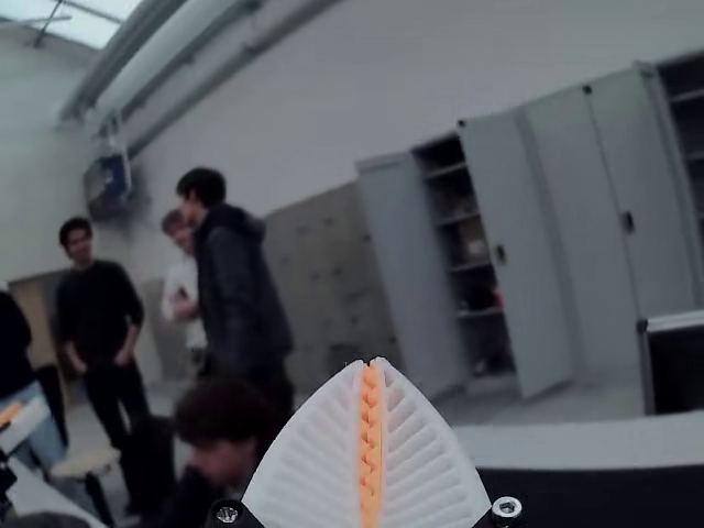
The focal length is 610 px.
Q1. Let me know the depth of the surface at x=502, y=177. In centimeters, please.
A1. 370.4 centimeters

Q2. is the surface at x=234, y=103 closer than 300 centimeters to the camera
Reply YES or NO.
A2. NO

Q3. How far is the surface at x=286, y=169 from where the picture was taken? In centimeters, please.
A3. 563.9 centimeters

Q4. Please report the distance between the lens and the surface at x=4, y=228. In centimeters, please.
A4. 620.1 centimeters

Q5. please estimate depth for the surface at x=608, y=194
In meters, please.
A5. 3.443 meters

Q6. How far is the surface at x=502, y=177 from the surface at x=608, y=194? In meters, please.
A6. 0.702 meters

